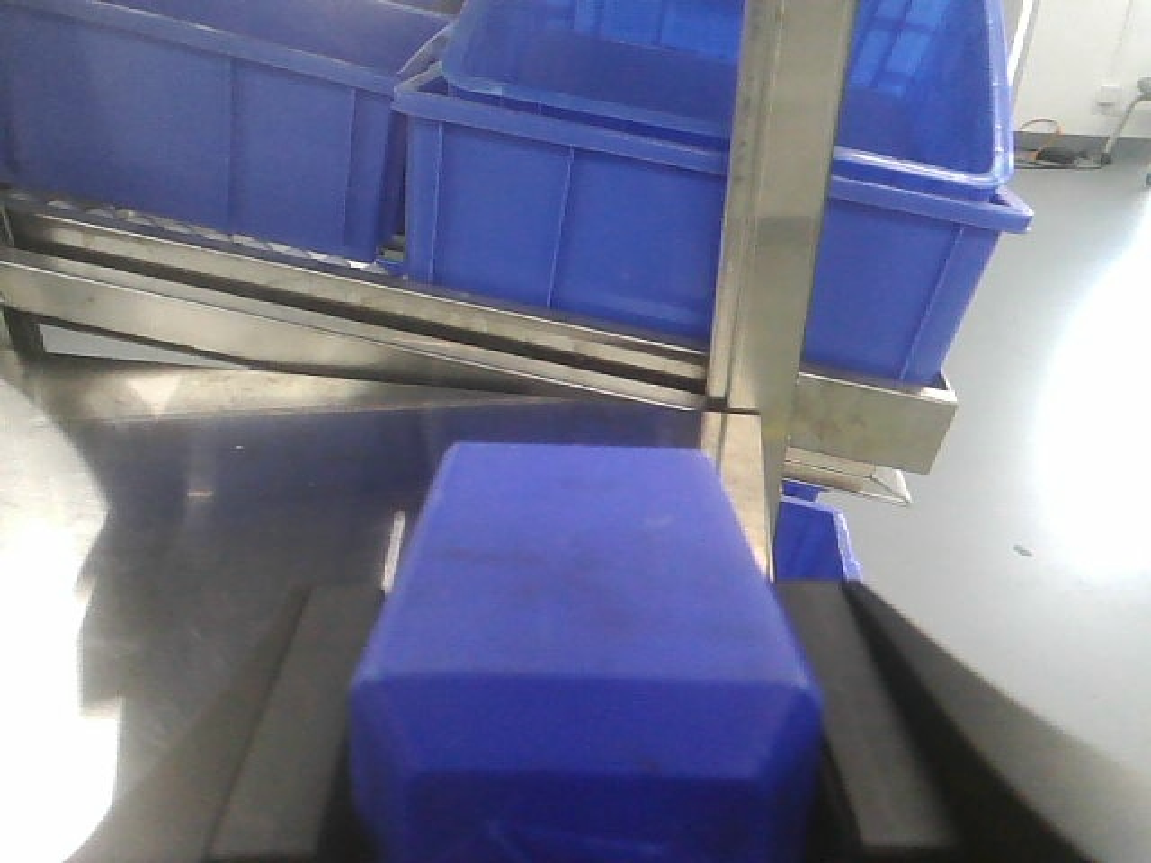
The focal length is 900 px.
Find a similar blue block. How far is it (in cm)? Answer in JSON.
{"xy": [585, 687], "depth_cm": 7.7}
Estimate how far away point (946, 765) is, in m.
0.079
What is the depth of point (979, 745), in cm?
7.6
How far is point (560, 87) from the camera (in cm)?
88.9
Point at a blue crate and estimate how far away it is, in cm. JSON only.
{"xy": [225, 115], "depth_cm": 72.9}
